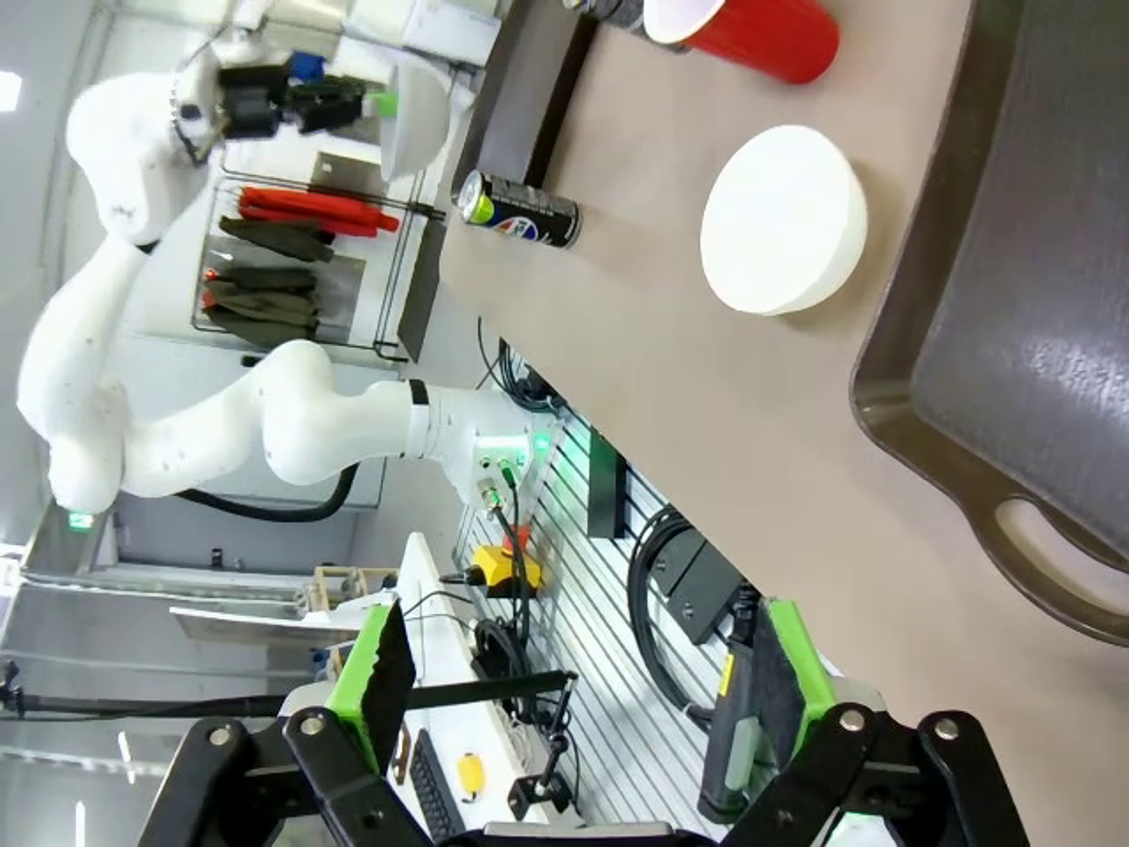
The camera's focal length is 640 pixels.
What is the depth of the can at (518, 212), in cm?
62.7
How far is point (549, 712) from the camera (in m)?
0.829
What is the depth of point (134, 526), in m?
3.995
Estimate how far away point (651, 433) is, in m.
0.499
